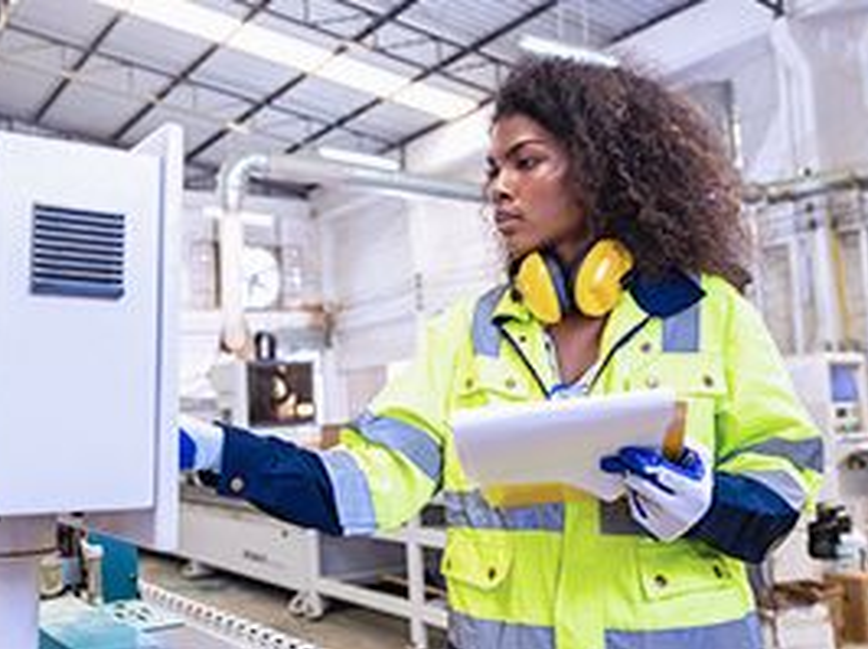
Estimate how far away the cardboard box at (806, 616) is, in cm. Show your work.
Endpoints: (768, 610), (841, 610)
True size ≈ 28.3 cm
Size in pixels = 841 − 768 = 73 px
Focal length ≈ 940 px
Depth = focal length × true size ÷ size in pixels = 940 × 28.3 ÷ 73 = 364.4 cm
